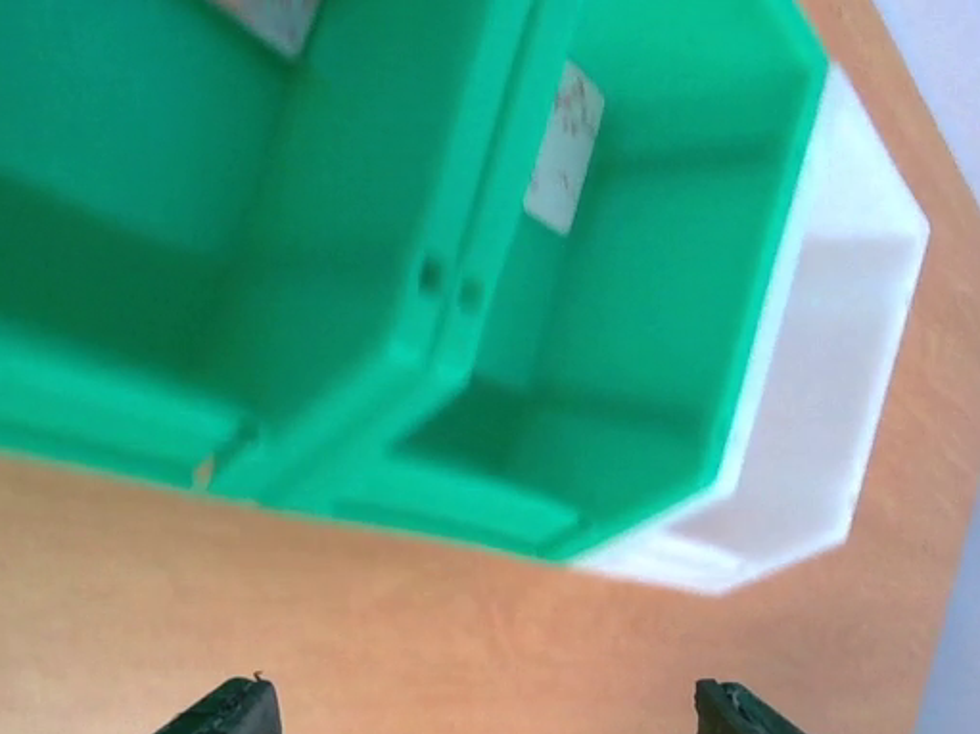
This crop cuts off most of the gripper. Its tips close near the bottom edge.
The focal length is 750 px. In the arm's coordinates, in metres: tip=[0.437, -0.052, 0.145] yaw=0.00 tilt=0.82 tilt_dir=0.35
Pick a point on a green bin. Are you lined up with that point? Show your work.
Green bin: pixel (351, 230)
Going straight down, the gripper lands at: (112, 511)
Offset right in the image ≈ 0.033 m
Offset up in the image ≈ 0.067 m
Image right, in the arm's axes = (cos(yaw), sin(yaw)) = (cos(0.00), sin(0.00)) = (1.000, 0.000)
Image up, in the arm's axes = (-sin(yaw), cos(yaw)) = (0.000, 1.000)
Move = offset right * image right + offset up * image up = 0.033 * (1.000, 0.000) + 0.067 * (0.000, 1.000) = (0.033, 0.067) m
Goal = tip + move = (0.437, -0.052) + (0.033, 0.067) = (0.470, 0.015) m
Length of the move = sqrt(0.033^2 + 0.067^2) = 0.075 m
Lined up (within 0.02 m)? 0.075 >= 0.02, so no
